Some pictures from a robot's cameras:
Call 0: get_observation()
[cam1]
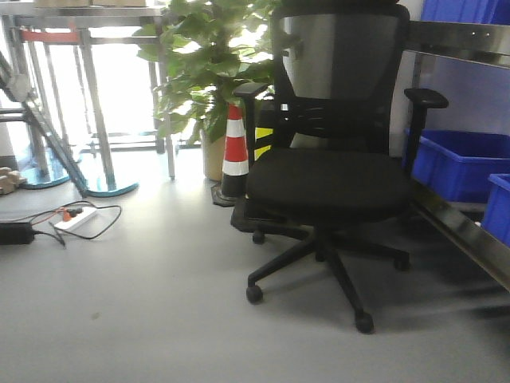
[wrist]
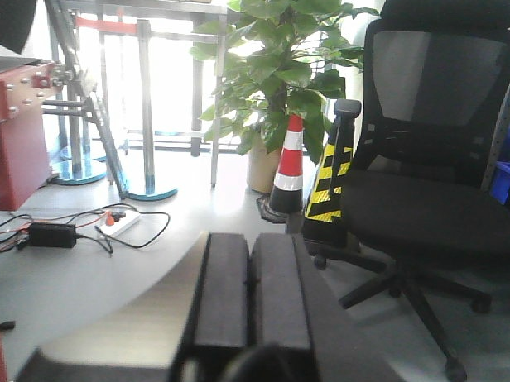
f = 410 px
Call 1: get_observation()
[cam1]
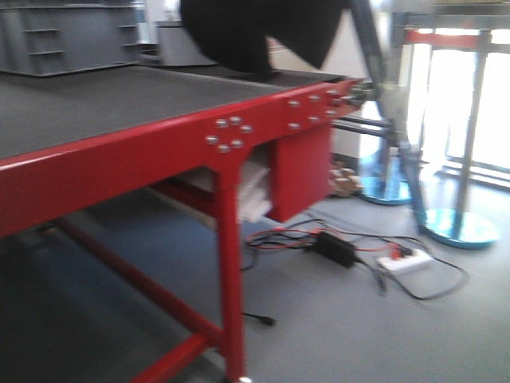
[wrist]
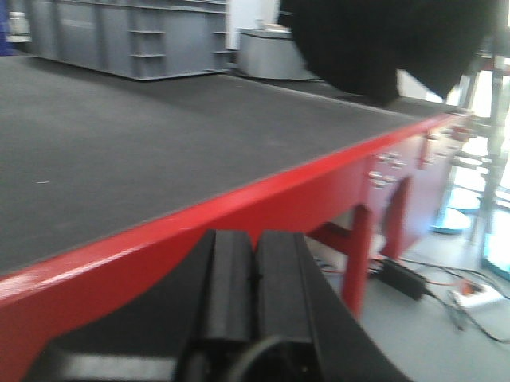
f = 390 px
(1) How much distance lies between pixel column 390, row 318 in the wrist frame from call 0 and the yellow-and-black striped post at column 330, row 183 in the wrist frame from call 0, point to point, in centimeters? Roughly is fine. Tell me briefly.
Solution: Looks like 50 cm.
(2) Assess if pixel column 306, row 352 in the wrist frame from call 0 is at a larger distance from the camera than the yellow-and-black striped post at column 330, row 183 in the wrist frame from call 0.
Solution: no
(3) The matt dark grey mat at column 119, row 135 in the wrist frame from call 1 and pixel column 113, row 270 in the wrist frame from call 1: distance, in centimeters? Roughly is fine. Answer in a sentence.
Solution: They're about 39 cm apart.
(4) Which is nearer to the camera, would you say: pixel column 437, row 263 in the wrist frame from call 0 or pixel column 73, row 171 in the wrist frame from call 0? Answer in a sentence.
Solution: Pixel column 437, row 263 in the wrist frame from call 0 is closer to the camera.
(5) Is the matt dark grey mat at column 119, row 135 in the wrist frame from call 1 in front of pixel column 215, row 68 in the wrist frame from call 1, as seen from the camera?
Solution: yes
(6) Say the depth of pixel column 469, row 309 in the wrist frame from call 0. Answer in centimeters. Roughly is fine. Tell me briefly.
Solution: Estimated at 149 cm.
